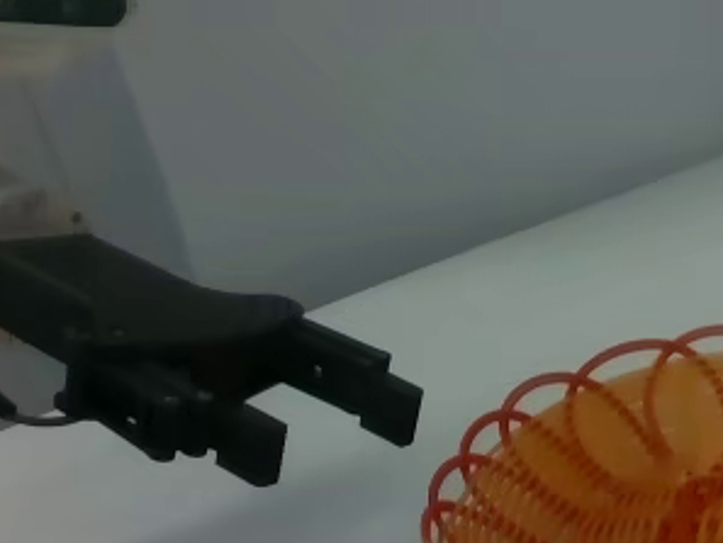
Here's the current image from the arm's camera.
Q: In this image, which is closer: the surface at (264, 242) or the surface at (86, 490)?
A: The surface at (86, 490).
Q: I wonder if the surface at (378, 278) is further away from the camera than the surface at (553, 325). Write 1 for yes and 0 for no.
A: 1
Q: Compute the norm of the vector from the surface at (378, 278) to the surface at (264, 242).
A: 7.9cm.
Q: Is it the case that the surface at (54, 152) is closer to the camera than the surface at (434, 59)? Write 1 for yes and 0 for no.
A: 0
